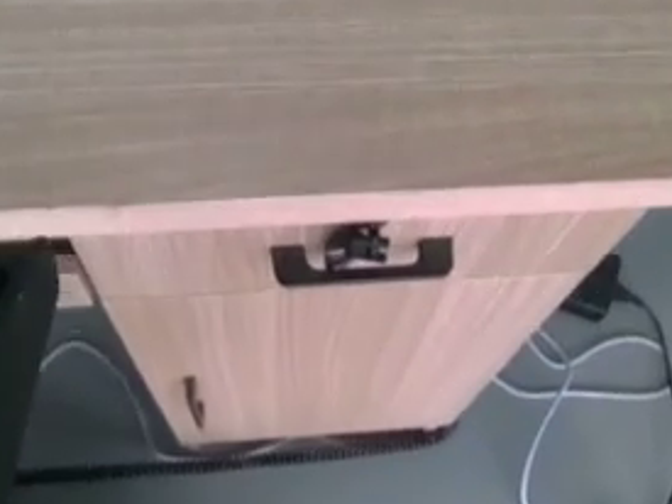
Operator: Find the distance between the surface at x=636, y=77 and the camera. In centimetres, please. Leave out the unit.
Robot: 41.1
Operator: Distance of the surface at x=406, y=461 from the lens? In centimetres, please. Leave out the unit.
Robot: 99.8
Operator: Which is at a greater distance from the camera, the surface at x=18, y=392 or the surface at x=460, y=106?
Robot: surface at x=460, y=106
